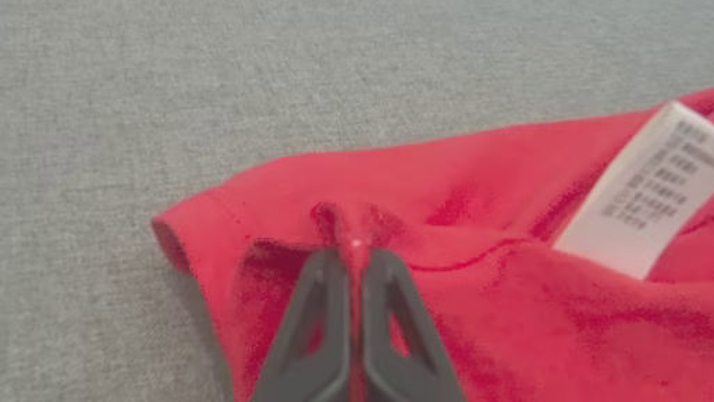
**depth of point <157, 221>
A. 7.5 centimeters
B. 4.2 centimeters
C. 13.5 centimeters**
C.

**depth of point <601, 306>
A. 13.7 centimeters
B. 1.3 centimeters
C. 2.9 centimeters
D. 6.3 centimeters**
A.

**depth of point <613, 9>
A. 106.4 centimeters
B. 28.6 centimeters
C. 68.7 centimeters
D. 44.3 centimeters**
B.

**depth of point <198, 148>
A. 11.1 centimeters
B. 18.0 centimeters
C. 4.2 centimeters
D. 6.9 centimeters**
B.

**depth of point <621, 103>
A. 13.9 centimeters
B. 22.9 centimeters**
B.

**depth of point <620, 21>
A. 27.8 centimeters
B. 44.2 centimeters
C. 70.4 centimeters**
A.

